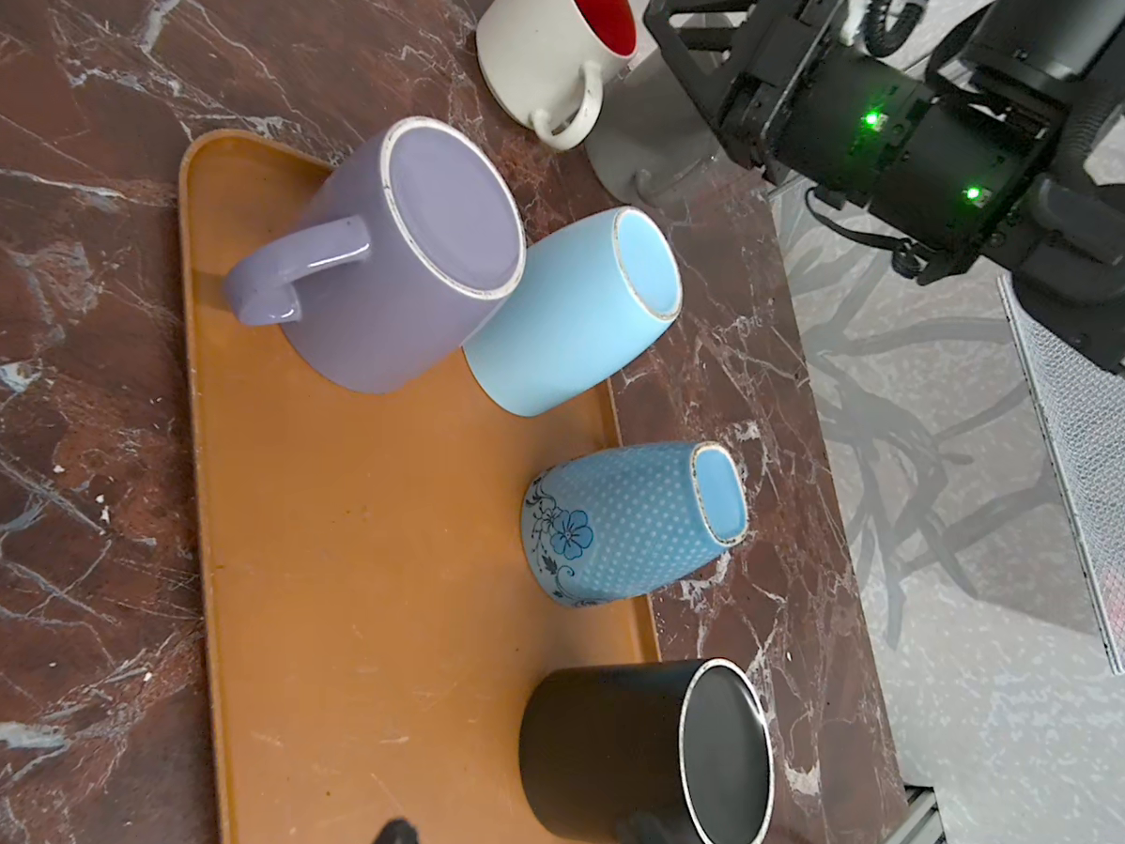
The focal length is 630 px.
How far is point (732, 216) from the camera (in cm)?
69.3
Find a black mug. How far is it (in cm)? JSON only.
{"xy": [639, 736], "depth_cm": 27.9}
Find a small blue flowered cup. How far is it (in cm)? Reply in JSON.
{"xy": [633, 513], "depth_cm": 31.5}
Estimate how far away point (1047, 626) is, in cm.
64.5
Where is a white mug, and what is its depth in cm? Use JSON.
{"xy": [558, 28], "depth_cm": 39.3}
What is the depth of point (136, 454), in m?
0.239
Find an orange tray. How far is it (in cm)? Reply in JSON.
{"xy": [389, 634], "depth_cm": 29.0}
